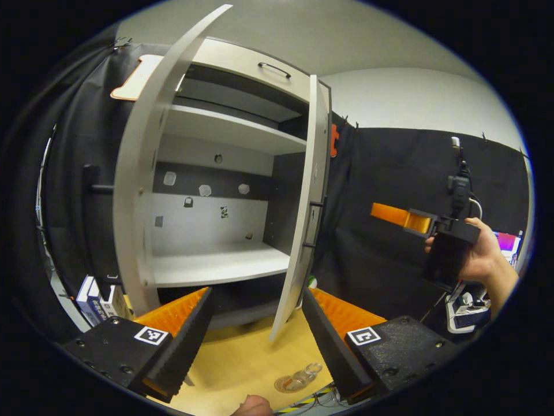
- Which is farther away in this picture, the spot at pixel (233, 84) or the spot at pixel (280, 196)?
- the spot at pixel (280, 196)
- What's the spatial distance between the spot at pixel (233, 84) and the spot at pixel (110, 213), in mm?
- 644 millimeters
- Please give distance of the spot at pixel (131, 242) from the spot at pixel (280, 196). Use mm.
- 637 millimeters
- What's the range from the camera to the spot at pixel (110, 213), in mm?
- 462 millimeters
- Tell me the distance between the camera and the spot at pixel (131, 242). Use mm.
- 100 millimeters
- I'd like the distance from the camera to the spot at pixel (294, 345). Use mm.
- 485 millimeters
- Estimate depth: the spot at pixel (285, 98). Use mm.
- 487 millimeters
